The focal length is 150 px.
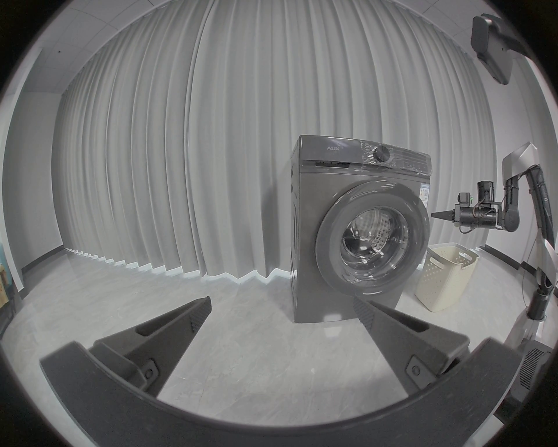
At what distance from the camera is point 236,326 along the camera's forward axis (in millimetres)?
673

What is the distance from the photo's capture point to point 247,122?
2.516ft

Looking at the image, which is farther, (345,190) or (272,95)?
(272,95)

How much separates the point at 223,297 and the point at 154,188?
0.908m

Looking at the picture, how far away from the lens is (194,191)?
2.880ft

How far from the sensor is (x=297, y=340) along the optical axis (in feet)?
1.950

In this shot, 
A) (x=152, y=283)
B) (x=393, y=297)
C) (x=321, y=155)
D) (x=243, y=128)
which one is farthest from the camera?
(x=152, y=283)

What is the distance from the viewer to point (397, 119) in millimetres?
749

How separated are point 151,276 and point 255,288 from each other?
0.918 m

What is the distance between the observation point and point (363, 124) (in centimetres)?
79.0

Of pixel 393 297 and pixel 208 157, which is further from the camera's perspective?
pixel 208 157

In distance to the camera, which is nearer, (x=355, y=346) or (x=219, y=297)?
(x=355, y=346)

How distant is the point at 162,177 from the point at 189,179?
265mm

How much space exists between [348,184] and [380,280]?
1.560 ft

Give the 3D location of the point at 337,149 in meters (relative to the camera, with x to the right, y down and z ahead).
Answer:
(0.197, -0.242, 0.447)

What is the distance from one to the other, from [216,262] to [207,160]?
70.7 centimetres

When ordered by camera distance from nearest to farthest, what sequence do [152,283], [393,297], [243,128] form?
[393,297], [243,128], [152,283]

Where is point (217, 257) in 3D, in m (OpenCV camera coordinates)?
(-0.443, 0.249, 1.048)

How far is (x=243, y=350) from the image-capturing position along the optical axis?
1.778ft

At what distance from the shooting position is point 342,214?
0.507 m

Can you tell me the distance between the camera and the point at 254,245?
3.348 feet

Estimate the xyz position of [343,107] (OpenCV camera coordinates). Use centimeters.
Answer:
(42.8, -75.6, 78.5)

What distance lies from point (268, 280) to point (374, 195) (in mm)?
882
